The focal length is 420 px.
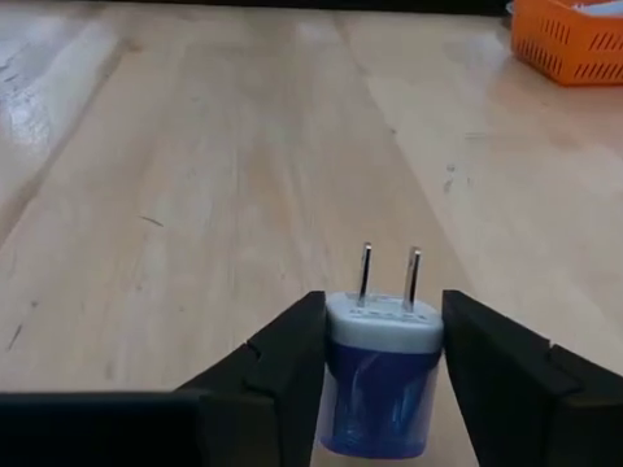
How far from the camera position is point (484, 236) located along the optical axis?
0.620ft

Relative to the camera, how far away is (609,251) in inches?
7.23

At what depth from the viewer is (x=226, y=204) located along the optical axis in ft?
0.666

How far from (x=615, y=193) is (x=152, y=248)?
0.783ft

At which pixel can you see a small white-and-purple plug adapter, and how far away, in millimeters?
(380,370), 91 millimeters

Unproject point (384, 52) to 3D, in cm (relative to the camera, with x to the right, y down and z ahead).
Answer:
(6.8, -16.8, 38.5)

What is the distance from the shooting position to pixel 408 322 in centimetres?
9.2

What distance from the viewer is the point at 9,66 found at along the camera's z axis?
0.320m

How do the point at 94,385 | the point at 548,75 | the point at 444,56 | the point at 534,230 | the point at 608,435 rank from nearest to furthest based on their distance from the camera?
1. the point at 608,435
2. the point at 94,385
3. the point at 534,230
4. the point at 548,75
5. the point at 444,56

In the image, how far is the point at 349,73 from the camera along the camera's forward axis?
0.341 m

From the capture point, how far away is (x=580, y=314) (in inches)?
6.10

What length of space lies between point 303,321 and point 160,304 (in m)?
0.089

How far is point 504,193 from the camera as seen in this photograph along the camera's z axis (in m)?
0.216

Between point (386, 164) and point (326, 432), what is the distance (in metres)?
0.168

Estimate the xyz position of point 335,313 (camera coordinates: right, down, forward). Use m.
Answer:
(0.006, 0.018, 0.095)

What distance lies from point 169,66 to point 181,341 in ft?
0.860

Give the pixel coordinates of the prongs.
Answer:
(413, 276)

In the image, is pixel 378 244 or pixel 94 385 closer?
pixel 94 385

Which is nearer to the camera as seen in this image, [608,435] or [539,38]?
[608,435]
